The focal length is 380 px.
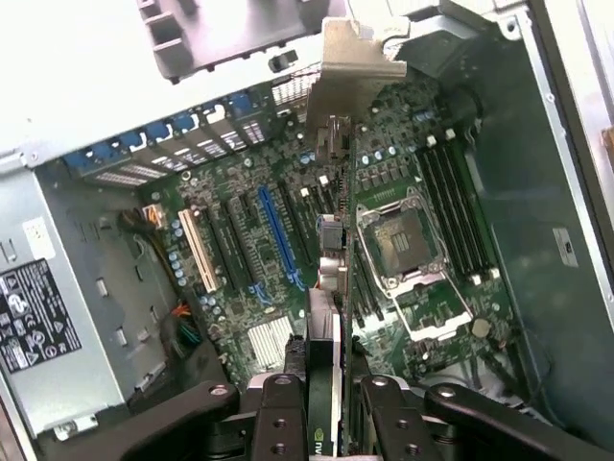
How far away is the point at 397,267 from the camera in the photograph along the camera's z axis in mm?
392

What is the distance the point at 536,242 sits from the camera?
31.4 centimetres

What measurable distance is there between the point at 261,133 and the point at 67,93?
22.8 cm

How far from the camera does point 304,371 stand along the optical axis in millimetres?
122

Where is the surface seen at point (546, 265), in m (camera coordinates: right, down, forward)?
(0.199, 0.025, 0.311)

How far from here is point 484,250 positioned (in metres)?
0.389

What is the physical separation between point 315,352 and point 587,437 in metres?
0.361

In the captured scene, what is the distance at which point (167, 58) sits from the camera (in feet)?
1.225

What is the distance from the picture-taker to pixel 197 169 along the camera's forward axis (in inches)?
15.21

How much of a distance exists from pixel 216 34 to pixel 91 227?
241mm

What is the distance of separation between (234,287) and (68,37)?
317 mm

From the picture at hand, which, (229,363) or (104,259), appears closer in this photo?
(104,259)

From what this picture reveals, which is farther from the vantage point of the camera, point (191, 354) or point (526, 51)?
point (191, 354)

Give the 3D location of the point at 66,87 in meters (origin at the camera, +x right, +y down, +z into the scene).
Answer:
(-0.255, -0.156, 0.397)

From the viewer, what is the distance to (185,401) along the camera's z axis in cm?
9.2

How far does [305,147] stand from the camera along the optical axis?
15.21 inches

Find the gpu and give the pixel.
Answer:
(329, 250)

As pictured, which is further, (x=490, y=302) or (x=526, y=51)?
(x=490, y=302)

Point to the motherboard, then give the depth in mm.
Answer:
[240, 288], 391 mm
